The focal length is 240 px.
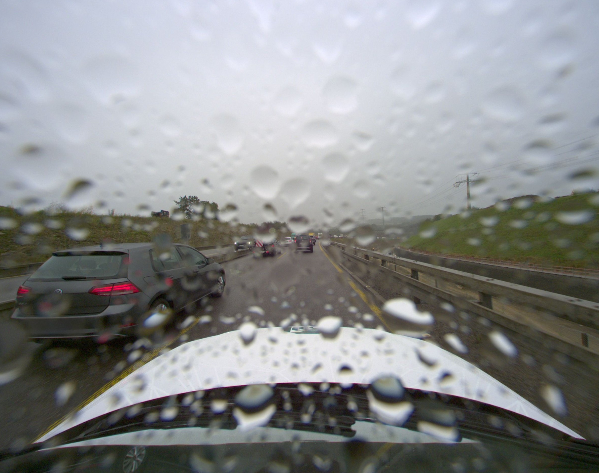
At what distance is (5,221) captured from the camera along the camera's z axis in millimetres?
19334

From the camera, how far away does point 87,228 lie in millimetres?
25647

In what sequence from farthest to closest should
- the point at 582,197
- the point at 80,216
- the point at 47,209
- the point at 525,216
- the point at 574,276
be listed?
the point at 525,216, the point at 582,197, the point at 574,276, the point at 80,216, the point at 47,209

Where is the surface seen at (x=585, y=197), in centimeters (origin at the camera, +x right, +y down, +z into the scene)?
(7236, -972, 6141)

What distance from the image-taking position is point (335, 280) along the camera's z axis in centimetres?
836

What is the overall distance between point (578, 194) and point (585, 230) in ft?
89.7

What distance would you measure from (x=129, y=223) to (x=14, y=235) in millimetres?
15552

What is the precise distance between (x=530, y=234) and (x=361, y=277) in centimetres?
7610

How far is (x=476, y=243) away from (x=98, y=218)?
94323 mm

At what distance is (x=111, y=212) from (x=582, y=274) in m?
69.7

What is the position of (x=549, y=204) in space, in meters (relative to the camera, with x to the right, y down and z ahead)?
(74.42, -9.54, 72.47)

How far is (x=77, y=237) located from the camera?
22.7 meters

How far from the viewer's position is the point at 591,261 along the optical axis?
127 ft

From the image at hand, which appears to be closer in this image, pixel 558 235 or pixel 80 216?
pixel 80 216

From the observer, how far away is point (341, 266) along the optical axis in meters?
11.6

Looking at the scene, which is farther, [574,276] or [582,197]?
[582,197]

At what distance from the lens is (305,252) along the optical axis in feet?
69.9

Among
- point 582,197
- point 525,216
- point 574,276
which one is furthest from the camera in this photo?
point 525,216

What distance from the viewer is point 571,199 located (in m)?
65.2

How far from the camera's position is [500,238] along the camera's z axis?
70119mm

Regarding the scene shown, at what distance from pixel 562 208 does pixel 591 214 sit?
17.7 meters

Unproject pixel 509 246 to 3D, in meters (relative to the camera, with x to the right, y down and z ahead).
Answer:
(52.94, 2.56, 61.54)

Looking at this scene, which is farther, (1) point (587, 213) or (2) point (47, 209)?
(1) point (587, 213)
